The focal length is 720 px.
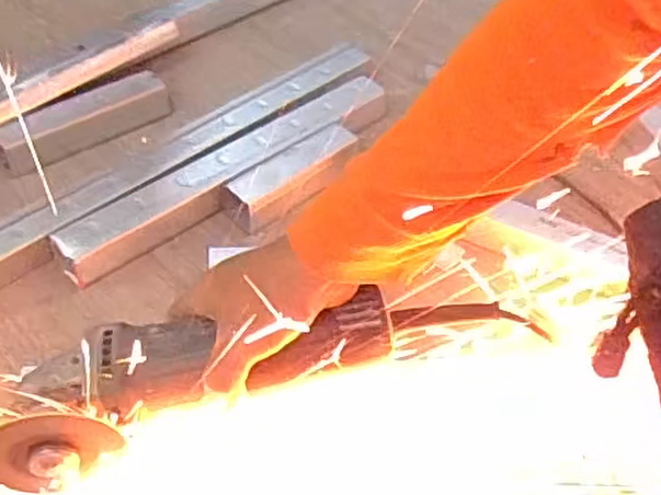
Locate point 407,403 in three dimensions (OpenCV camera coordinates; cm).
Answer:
(5.7, 11.5, 53.5)

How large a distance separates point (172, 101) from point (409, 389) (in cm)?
41.5

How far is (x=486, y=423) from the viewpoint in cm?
54.6

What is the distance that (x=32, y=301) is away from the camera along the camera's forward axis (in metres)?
0.604

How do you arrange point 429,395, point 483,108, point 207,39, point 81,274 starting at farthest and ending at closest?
point 207,39 > point 81,274 > point 429,395 > point 483,108

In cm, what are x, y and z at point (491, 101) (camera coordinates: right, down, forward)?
(8.2, -7.5, 36.8)

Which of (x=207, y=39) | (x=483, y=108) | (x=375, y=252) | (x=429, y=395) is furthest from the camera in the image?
(x=207, y=39)

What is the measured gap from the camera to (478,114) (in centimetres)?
37.2

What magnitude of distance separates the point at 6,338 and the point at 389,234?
0.353 m

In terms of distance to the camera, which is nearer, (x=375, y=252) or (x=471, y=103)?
(x=471, y=103)

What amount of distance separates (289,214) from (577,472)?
33.3cm

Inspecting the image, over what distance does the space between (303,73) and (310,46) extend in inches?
6.07

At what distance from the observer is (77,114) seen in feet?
2.350

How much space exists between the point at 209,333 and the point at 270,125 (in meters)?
0.316

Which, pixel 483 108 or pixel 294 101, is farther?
pixel 294 101

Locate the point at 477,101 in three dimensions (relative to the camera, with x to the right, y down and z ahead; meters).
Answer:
(0.076, -0.076, 0.372)

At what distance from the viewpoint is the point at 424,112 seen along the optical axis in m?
0.389

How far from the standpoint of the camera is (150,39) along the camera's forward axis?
77.1 cm

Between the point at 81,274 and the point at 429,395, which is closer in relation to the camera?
the point at 429,395

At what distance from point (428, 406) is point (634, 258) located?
28.2 centimetres

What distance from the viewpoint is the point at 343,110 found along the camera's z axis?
74.9 cm

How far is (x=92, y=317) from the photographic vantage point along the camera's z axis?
1.987 ft

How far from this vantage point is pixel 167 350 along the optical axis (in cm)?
45.2
